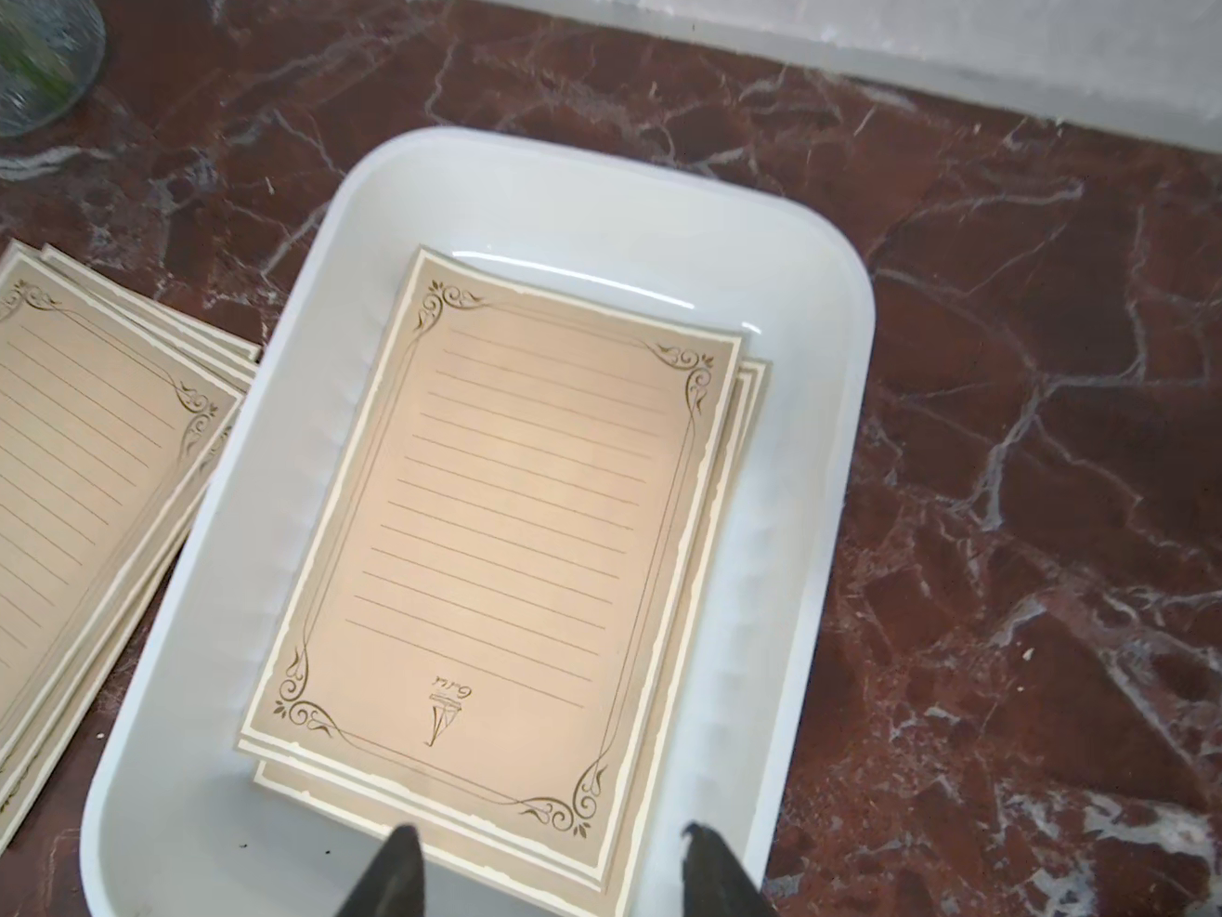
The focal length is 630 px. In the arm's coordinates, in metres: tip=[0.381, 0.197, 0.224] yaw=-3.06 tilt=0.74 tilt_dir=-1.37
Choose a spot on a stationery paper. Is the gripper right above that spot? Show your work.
Stationery paper: at (467, 660)
Where the gripper would land: (598, 736)
Offset right in the image ≈ -0.065 m
Offset up in the image ≈ 0.032 m
Image right, in the arm's axes = (cos(yaw), sin(yaw)) = (cos(-3.06), sin(-3.06)) = (-0.997, -0.082)
Image up, in the arm's axes = (-sin(yaw), cos(yaw)) = (0.082, -0.997)
Move = offset right × image right + offset up × image up = -0.065 × (-0.997, -0.082) + 0.032 × (0.082, -0.997) = (0.067, -0.027) m
Goal = tip + move = (0.381, 0.197) + (0.067, -0.027) = (0.448, 0.170) m
Length of the move = √(0.067² + (-0.027)²) = 0.072 m
Lined up (within 0.02 m)? 0.072 ≥ 0.02, so no
